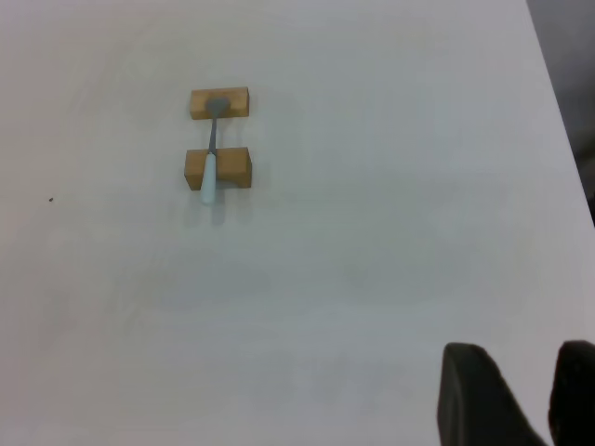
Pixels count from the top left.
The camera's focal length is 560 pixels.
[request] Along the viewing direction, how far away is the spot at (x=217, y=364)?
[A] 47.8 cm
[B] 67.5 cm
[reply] A
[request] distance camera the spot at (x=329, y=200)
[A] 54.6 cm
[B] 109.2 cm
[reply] A
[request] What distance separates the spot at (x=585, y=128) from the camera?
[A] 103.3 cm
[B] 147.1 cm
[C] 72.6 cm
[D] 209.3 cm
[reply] A
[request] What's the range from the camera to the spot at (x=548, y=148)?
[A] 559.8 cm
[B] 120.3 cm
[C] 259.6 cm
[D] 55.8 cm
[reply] D
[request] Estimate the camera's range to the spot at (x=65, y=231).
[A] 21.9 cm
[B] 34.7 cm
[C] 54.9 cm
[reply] C
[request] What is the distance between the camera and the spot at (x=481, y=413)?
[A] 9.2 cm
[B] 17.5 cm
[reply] A
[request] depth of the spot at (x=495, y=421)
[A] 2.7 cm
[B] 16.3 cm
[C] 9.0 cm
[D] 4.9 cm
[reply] C
